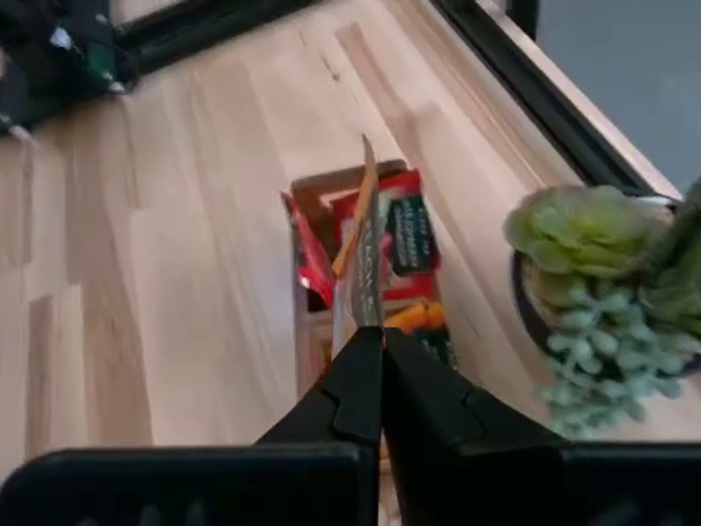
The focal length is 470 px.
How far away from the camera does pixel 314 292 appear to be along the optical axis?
0.839 feet

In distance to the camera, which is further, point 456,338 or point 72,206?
point 72,206

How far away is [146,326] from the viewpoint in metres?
0.327

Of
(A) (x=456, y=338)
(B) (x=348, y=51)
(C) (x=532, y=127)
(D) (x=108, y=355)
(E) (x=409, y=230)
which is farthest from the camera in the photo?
(B) (x=348, y=51)

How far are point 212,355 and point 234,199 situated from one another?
0.127m

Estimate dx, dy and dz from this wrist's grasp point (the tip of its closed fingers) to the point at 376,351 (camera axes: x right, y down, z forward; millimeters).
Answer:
(-4, -2, -19)

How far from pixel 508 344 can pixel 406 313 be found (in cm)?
7.7

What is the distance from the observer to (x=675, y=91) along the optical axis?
1411 mm

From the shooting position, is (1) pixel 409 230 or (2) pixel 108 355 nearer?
(1) pixel 409 230

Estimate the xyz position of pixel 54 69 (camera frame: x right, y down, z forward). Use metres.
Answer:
(-0.283, -0.185, 0.441)

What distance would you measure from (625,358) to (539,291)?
0.147ft

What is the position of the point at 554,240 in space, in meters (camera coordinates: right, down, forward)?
(0.093, -0.010, 0.218)

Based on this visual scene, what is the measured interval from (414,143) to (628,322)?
21.4 centimetres

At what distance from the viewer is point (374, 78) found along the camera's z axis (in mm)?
405

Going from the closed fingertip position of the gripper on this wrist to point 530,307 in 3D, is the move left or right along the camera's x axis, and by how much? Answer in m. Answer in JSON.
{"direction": "right", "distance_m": 0.077}

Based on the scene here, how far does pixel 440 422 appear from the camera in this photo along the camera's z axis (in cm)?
6.3

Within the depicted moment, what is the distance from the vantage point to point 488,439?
0.058m

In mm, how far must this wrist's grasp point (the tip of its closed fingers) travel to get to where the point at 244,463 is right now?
77

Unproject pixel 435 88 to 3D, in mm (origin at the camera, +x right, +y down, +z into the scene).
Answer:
(69, -142, 385)

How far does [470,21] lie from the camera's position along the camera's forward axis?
400mm

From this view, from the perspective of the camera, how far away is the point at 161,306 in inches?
13.10

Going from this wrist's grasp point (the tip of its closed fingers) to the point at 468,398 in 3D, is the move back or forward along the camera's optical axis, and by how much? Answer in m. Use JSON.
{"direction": "back", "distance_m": 0.039}

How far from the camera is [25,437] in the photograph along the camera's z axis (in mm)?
303

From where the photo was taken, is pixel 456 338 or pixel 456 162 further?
pixel 456 162

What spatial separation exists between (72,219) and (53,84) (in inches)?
6.26

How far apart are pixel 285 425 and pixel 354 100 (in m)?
0.371

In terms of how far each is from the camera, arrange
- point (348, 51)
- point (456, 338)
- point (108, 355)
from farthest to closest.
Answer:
point (348, 51) → point (108, 355) → point (456, 338)
